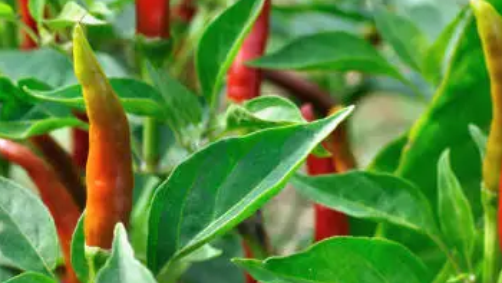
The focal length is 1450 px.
viewer distance to the green leaf at (353,275) - 429 millimeters
the orange ripening pepper at (105,148) range from camera - 418 millimeters
the spot at pixel (359,246) distance from viewpoint - 431 millimeters
the spot at pixel (42,229) camera depth - 436 millimeters
depth at the spot at pixel (159,260) - 422 millimeters
